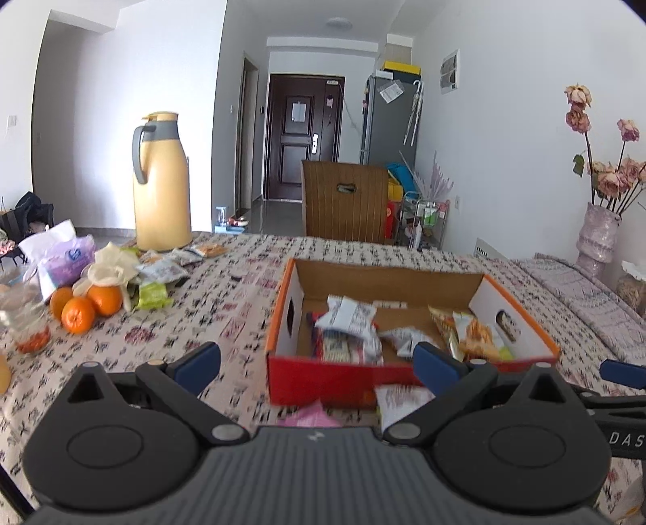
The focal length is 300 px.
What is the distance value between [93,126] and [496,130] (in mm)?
3628

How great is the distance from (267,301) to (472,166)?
173.3cm

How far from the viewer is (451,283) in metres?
0.46

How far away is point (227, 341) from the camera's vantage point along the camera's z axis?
36.1cm

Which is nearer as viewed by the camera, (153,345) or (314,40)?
(153,345)

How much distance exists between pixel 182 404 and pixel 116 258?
1.502ft

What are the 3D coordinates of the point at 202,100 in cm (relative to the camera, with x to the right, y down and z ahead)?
(-103.9, -153.7, 228.7)

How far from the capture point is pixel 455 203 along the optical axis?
1.91 meters

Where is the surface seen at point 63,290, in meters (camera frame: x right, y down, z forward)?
(-0.373, 0.030, 0.327)

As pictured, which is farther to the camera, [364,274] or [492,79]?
[492,79]

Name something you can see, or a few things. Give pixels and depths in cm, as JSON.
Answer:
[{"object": "yellow thermos jug", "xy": [162, 182], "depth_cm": 55.6}, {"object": "wooden chair", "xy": [343, 202], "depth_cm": 124.5}, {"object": "orange chip bag", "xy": [477, 335], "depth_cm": 31.2}, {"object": "white packet", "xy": [400, 400], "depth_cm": 23.5}, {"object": "purple tissue pack", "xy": [65, 259], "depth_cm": 35.6}, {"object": "orange-and-red cardboard box", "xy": [299, 380], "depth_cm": 25.2}]

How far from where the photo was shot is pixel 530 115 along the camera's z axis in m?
0.99

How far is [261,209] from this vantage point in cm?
408.3

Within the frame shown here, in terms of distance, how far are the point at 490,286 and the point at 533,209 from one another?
0.96m

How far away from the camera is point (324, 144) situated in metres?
4.46

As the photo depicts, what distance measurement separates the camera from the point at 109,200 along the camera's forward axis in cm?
265.1

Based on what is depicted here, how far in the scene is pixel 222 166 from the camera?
2.88 meters

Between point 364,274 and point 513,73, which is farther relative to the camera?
point 513,73
